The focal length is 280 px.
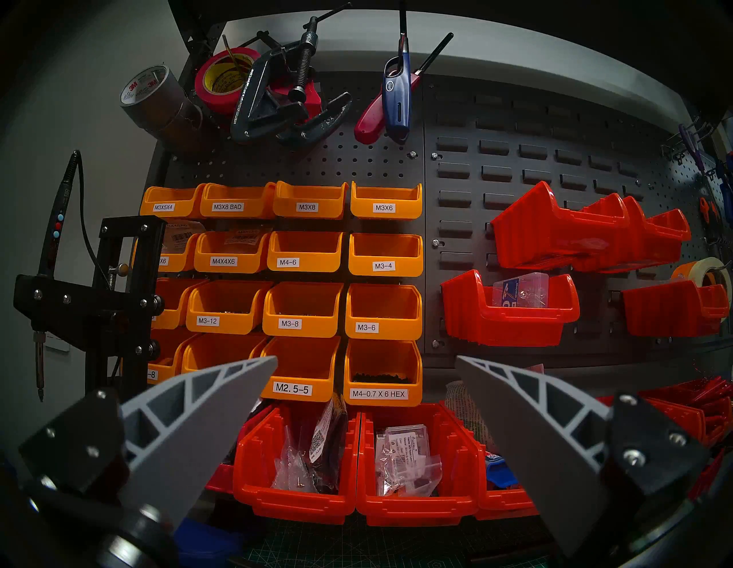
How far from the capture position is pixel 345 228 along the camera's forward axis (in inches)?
16.95

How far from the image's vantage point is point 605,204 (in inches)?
11.41

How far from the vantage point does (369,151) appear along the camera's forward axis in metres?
0.451

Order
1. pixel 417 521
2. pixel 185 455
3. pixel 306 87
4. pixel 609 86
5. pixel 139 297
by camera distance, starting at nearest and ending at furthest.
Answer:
pixel 185 455, pixel 417 521, pixel 139 297, pixel 306 87, pixel 609 86

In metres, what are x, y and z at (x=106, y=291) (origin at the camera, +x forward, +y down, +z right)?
(0.233, 0.006, -0.252)

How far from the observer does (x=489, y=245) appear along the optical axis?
42.2cm

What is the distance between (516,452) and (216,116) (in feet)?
1.898

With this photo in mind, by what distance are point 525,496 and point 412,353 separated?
0.193 m

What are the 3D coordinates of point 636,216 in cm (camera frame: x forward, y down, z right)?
(26.5, -7.8, 31.1)

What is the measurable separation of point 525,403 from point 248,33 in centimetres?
90.4

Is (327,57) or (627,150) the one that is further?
(327,57)

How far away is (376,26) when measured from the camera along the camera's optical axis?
594mm

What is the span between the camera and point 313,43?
0.324 meters

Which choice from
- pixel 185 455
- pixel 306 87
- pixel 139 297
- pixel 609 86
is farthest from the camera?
pixel 609 86

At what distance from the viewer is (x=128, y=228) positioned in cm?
28.4

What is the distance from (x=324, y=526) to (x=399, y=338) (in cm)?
25.4

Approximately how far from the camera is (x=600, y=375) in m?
0.391

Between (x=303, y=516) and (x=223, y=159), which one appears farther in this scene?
(x=223, y=159)

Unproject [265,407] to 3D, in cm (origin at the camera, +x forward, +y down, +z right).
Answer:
(30.7, 14.1, -11.5)

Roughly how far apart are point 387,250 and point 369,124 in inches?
6.86

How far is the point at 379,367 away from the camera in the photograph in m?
0.378

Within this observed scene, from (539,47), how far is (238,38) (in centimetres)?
78.2
